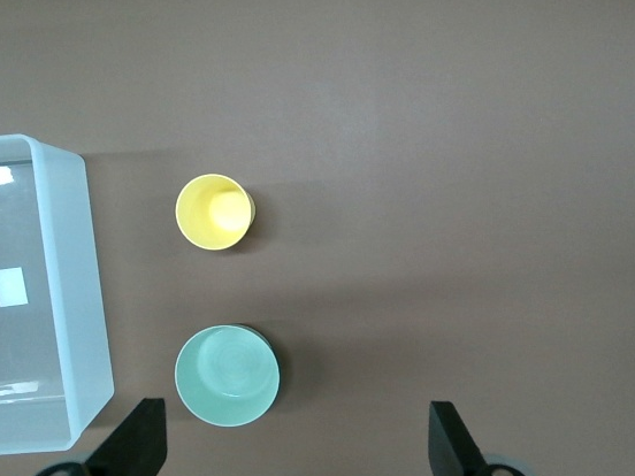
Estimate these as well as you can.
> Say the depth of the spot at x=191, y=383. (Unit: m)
approximately 0.542 meters
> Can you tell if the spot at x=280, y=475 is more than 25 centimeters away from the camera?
yes
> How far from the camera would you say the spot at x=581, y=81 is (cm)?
approximately 50.8 centimeters
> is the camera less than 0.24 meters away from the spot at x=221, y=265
no
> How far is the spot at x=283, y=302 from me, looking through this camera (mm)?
approximately 546 millimeters
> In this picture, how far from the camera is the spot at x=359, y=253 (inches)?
approximately 21.1 inches
